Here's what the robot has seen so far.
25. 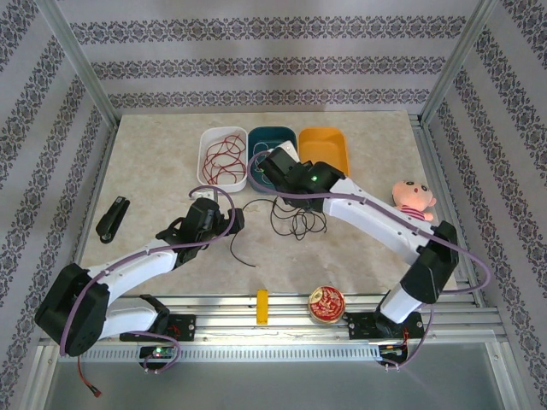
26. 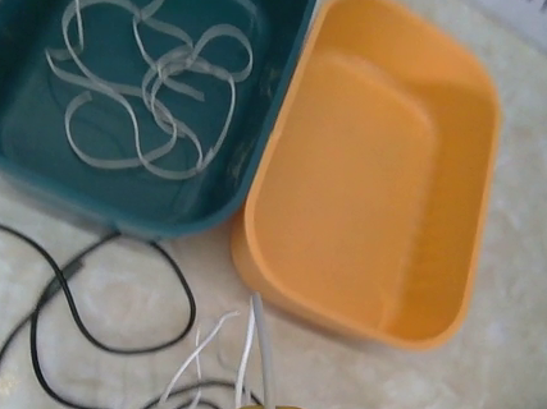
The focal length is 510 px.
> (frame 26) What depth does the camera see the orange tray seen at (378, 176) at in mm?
The photo places the orange tray seen at (378, 176) at a depth of 409 millimetres.
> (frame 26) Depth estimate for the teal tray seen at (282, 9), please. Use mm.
The photo places the teal tray seen at (282, 9) at a depth of 383 millimetres.
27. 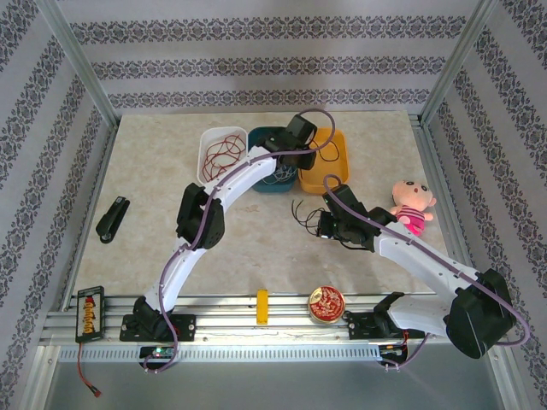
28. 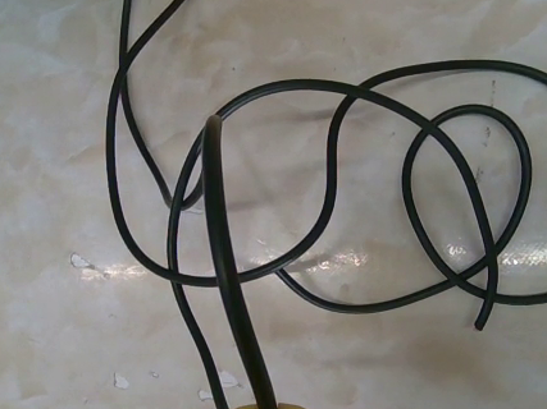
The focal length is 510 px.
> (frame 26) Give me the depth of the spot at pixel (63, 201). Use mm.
The camera sees the spot at pixel (63, 201) at a depth of 253 millimetres.
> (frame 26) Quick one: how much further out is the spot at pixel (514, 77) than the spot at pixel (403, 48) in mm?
The camera's distance to the spot at pixel (514, 77) is greater than its distance to the spot at pixel (403, 48) by 112 millimetres.
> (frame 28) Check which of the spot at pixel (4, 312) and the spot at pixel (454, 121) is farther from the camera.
Between the spot at pixel (4, 312) and the spot at pixel (454, 121), the greater distance from the camera belongs to the spot at pixel (4, 312).
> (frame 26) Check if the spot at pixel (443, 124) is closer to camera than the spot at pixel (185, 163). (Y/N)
N
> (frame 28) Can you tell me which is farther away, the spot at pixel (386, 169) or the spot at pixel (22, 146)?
Of the spot at pixel (386, 169) and the spot at pixel (22, 146), the one with the larger depth is the spot at pixel (22, 146).
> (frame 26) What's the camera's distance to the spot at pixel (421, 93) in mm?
The spot at pixel (421, 93) is at a depth of 439 millimetres.
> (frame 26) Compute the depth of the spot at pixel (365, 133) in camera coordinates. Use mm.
The depth of the spot at pixel (365, 133) is 418 millimetres.
